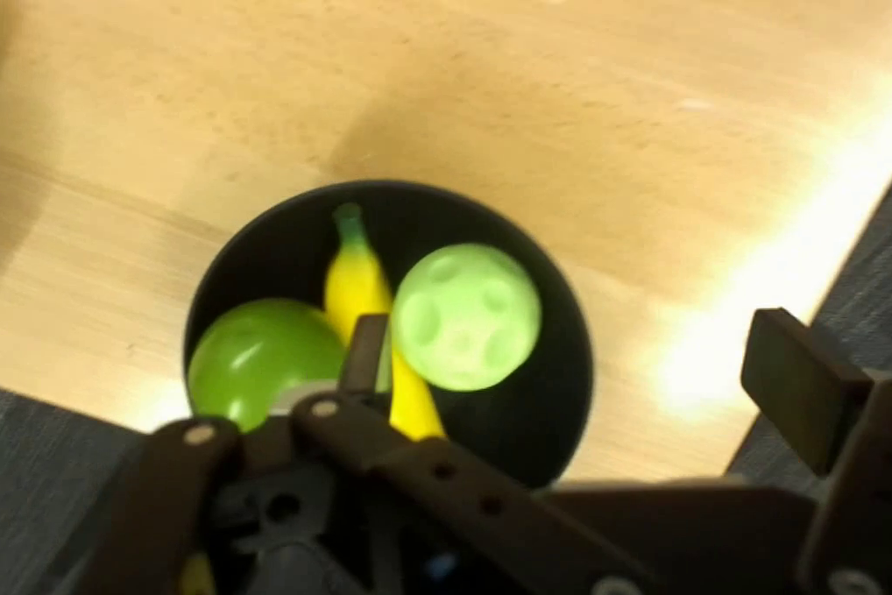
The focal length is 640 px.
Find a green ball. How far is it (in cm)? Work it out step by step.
Position in the image: (465, 303)
Endpoints: (405, 359), (526, 274)
Span in pixels = sqrt((526 - 405)**2 + (359 - 274)**2) = 148 px
Physical span ~ 6.1 cm
Depth = focal length * physical span / span in pixels = 640 * 6.1 / 148 = 26.4 cm
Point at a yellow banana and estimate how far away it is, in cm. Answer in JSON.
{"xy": [357, 292], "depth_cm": 28.7}
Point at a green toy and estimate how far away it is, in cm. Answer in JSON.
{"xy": [240, 371], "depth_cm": 23.8}
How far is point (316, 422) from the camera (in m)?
0.11
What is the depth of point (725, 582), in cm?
7.7
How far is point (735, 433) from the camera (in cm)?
34.8
